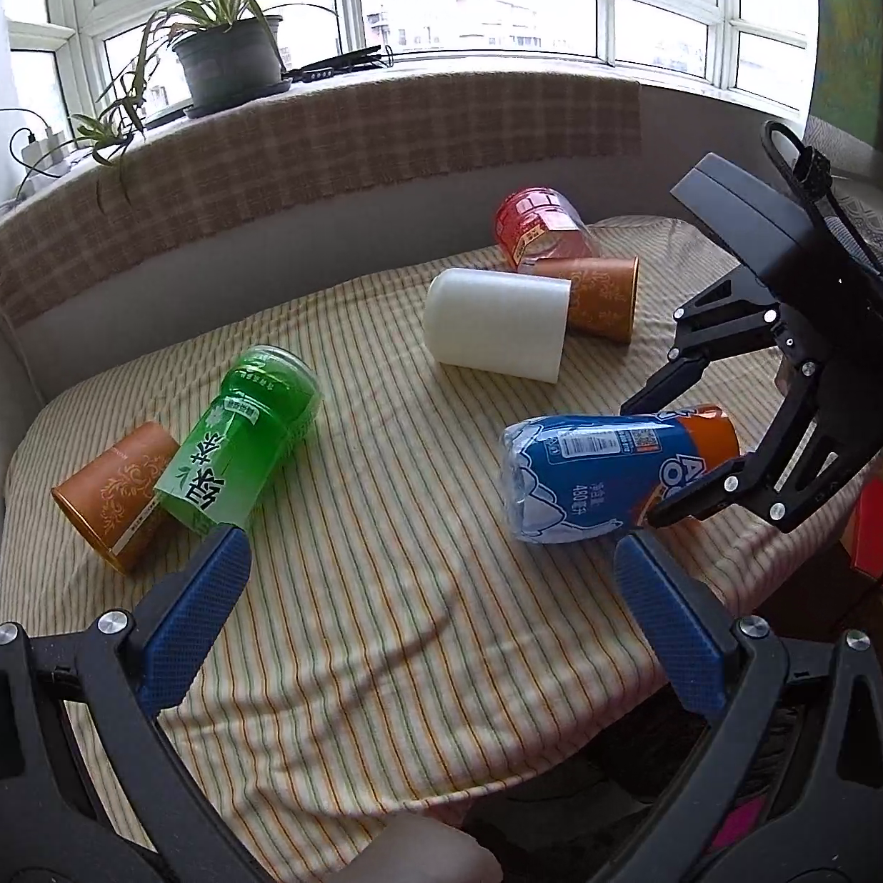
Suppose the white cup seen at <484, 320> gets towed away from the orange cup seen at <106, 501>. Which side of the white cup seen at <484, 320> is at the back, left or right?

left

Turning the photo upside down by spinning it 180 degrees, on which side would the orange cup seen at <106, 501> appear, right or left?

right

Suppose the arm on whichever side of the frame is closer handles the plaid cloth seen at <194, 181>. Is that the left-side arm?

yes

